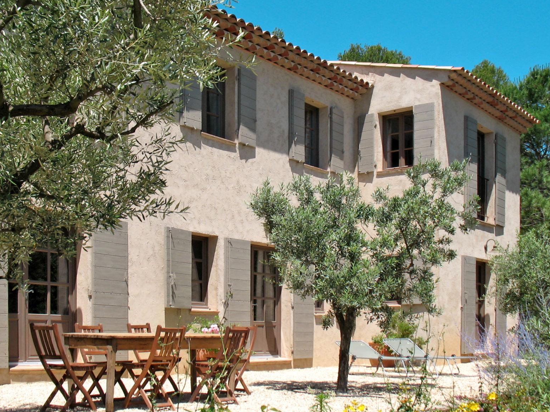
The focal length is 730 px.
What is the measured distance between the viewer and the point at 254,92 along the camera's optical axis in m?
11.7

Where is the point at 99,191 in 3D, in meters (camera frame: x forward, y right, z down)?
(4.79, -1.15, -0.10)

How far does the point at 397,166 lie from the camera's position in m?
14.4

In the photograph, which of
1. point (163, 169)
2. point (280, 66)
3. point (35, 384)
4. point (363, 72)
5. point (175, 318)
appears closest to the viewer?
point (163, 169)

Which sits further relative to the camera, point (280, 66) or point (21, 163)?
point (280, 66)

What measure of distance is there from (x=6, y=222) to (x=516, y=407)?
12.3 feet

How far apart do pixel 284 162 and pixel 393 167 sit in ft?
9.52

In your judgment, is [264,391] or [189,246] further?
[189,246]

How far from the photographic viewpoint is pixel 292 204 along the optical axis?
12.3 metres

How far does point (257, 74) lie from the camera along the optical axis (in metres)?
11.6

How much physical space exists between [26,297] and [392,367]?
284 inches

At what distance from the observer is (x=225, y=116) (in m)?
11.5

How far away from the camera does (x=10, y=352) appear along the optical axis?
28.2 feet

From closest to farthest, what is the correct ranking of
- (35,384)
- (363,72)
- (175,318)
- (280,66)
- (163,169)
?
(163,169), (35,384), (175,318), (280,66), (363,72)

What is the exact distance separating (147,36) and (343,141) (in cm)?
1004

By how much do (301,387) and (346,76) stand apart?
21.0 ft

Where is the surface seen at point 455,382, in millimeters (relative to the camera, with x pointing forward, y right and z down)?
(10509, 2541, 2487)

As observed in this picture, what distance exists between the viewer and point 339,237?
347 inches

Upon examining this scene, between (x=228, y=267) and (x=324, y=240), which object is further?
(x=228, y=267)

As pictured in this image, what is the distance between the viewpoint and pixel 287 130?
12.4m

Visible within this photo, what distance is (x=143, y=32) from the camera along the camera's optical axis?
3992 millimetres

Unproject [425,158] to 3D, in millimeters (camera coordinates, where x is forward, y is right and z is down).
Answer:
(13503, 2750, -873)

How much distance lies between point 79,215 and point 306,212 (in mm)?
4656
